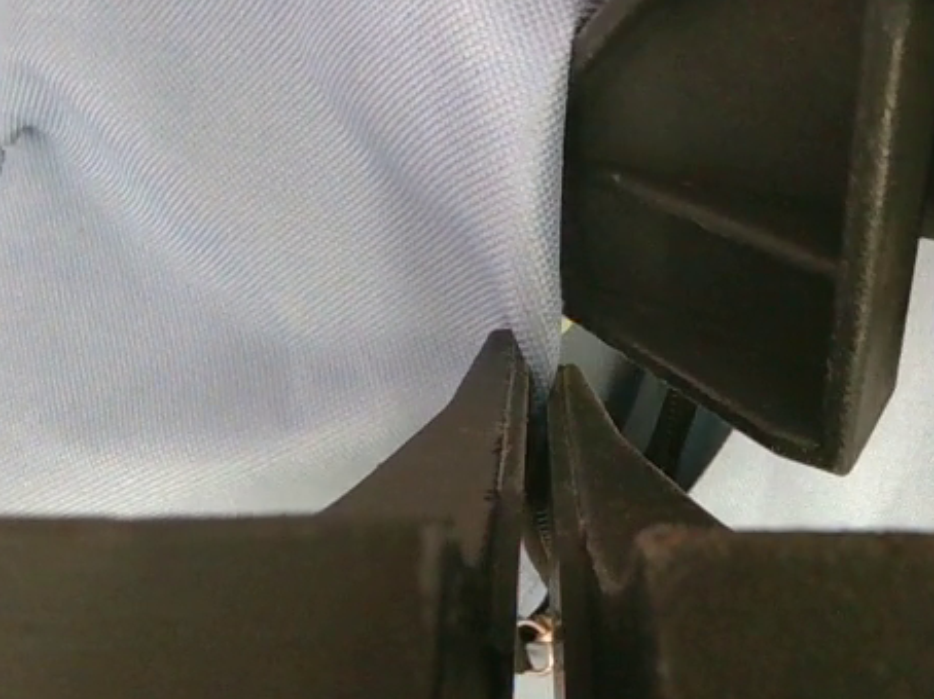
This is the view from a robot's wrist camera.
Report the distance the bag fabric near [118, 25] lies ahead of the fingertips along the gripper's heading. (in millimeters)
approximately 56 mm
left or right for the bag fabric near [118, 25]
left
